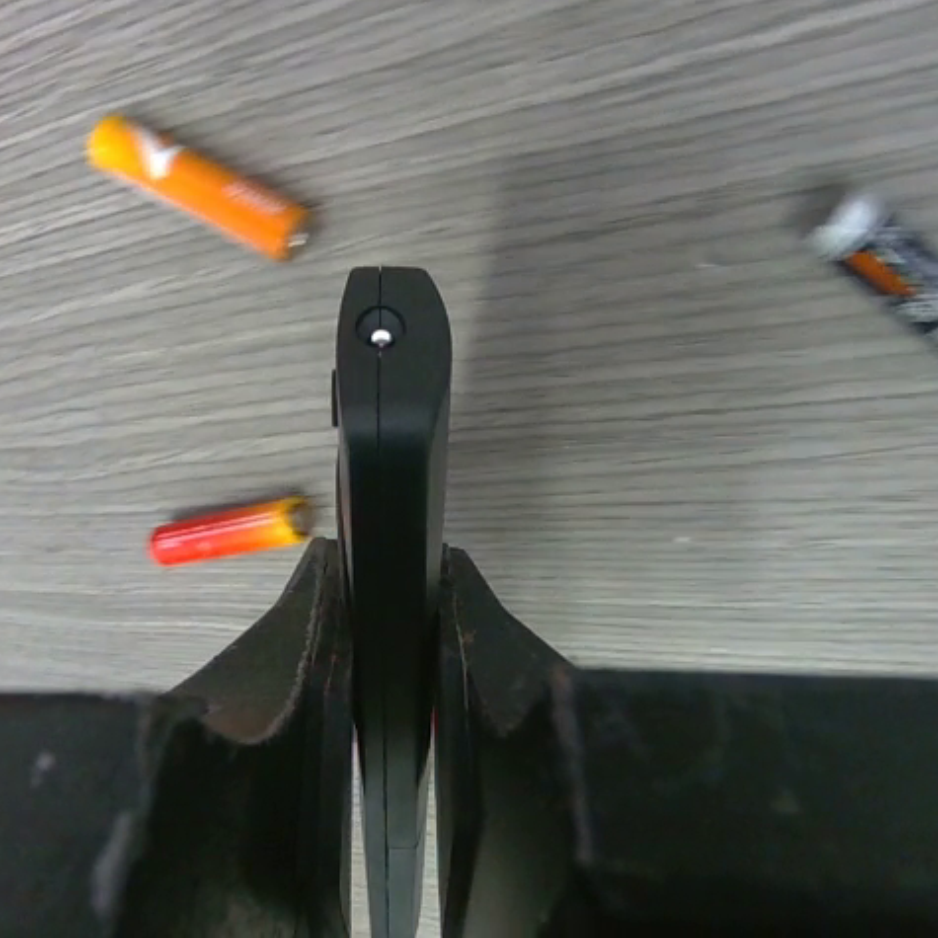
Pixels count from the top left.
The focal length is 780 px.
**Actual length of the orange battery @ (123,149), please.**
approx. 4.3 cm

